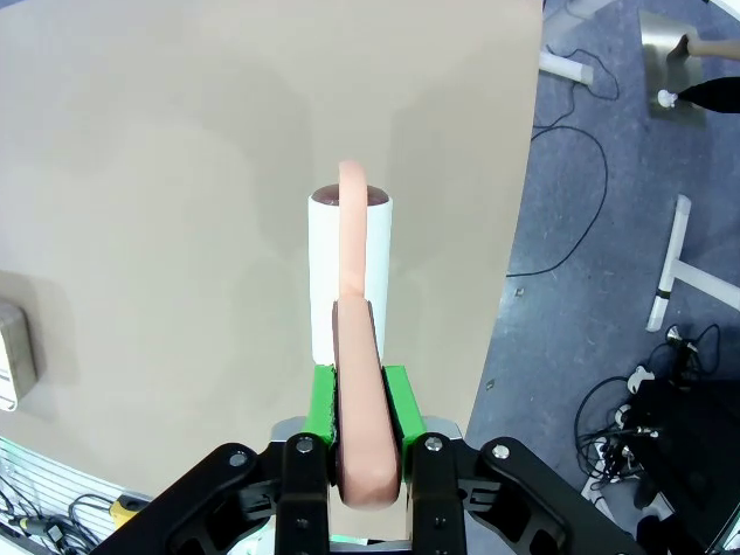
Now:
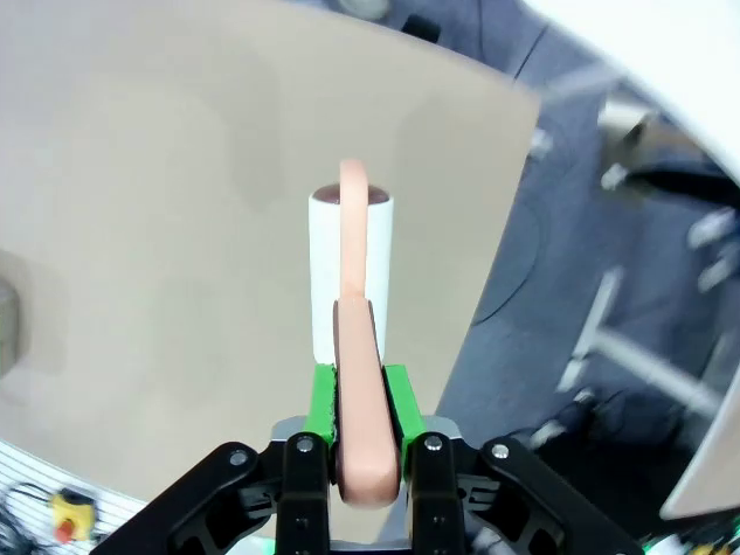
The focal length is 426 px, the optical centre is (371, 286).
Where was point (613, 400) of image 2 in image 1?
[704, 336]
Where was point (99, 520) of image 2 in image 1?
hidden
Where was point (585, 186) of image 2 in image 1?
[641, 108]
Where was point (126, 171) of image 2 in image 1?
[95, 167]
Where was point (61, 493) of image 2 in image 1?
[118, 500]
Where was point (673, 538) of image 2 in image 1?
out of view
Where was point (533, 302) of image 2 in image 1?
[608, 238]
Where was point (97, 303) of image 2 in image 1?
[95, 308]
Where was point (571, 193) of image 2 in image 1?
[629, 114]
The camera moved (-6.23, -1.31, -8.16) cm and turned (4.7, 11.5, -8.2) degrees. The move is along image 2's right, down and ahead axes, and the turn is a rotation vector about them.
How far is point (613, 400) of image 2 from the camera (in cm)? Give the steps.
Same point in image 1: (704, 336)
Lens distortion: too large to triangulate
Estimated depth ≈ 153.5 cm
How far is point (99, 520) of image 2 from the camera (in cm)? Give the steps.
Same point in image 1: hidden, so can't triangulate
Estimated depth ≈ 59.8 cm
